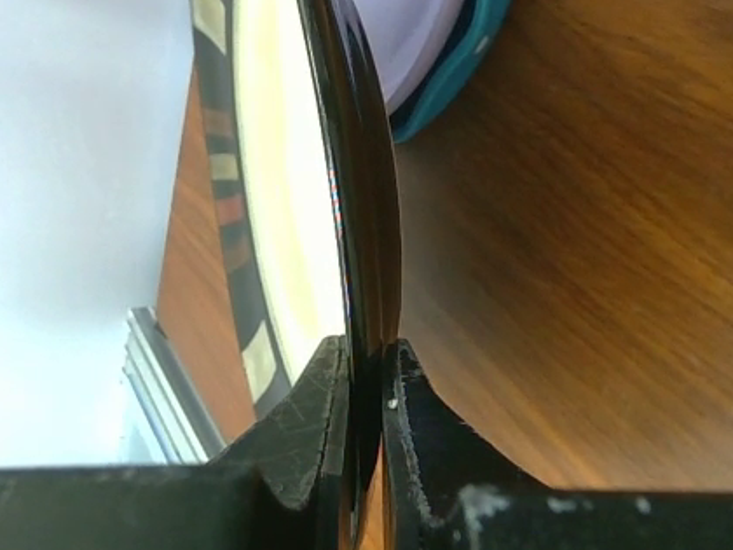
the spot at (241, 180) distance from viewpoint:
9.5 inches
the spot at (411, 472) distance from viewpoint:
3.0 inches
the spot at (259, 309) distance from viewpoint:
9.5 inches
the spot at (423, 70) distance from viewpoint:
9.7 inches
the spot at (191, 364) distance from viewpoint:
21.4 inches
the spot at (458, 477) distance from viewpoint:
3.0 inches
